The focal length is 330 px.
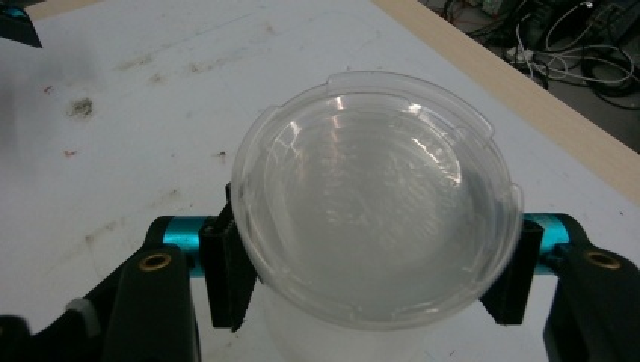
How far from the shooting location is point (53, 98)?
0.32 meters

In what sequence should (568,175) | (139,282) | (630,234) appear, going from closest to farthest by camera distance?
(139,282), (630,234), (568,175)

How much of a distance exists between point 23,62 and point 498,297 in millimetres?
482

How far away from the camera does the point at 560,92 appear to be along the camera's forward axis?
3.921 feet

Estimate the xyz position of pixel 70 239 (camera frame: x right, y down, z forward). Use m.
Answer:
(-0.189, 0.044, 0.247)

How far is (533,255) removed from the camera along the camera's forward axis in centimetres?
7.7

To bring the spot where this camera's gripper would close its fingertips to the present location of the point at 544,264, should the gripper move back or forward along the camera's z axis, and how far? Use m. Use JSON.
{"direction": "back", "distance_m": 0.036}

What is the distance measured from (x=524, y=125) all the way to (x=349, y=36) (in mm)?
198

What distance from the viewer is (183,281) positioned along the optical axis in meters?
0.06

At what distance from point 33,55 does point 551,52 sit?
1.57 meters

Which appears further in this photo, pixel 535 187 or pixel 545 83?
pixel 545 83

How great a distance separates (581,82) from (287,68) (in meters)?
1.35

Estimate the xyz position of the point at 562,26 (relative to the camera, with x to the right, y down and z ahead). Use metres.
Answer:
(0.910, -0.579, 1.221)

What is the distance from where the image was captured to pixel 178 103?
1.037 feet

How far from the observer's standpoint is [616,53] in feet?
4.00

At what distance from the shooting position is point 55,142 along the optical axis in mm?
296

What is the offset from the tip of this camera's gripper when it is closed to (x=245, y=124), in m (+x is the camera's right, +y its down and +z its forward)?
(-0.077, -0.058, 0.187)

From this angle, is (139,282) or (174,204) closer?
(139,282)

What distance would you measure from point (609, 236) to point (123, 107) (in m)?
0.42

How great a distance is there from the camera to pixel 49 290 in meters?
0.23

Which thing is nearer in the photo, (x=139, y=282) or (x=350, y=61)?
(x=139, y=282)

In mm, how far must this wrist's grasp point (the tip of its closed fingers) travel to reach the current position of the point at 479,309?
160

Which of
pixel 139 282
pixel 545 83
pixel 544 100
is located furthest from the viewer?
pixel 545 83

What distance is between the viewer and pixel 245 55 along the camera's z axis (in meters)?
0.35

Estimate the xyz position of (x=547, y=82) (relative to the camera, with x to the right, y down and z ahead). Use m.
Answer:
(0.850, -0.368, 1.216)

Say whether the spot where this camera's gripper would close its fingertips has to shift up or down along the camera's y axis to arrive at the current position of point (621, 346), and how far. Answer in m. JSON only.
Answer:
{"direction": "down", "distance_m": 0.017}

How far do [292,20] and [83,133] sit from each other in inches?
9.72
